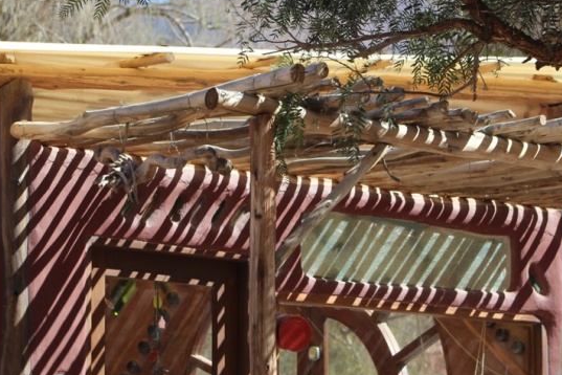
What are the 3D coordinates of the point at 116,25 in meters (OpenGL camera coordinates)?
(-2.26, 2.23, -39.58)

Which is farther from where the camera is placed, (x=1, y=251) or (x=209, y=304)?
(x=209, y=304)

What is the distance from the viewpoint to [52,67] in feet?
59.1

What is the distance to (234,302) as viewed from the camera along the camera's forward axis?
20.5 m

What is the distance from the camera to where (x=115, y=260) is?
19299mm

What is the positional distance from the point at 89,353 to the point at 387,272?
12.8ft

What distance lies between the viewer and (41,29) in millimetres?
36130

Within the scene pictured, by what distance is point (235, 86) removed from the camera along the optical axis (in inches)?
591

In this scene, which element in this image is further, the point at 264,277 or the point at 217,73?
the point at 217,73

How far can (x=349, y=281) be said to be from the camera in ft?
70.4

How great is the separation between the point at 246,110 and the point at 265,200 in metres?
0.57

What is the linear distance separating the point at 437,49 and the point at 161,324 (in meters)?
9.49

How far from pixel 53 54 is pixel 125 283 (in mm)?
3132

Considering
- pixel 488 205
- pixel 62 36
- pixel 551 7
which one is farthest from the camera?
pixel 62 36

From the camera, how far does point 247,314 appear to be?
66.6 feet

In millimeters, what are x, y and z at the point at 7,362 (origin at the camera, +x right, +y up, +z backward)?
(-1707, -1096, -17943)

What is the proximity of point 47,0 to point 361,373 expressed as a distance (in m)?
13.4

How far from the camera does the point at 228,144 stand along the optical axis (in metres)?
19.3

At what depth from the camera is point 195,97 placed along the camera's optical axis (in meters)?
15.4

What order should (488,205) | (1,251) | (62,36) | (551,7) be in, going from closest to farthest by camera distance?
(551,7)
(1,251)
(488,205)
(62,36)

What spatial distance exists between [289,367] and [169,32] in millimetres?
6346

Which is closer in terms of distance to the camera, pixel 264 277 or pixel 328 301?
pixel 264 277

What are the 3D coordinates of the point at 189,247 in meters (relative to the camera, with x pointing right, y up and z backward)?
(-0.62, -0.41, -19.59)
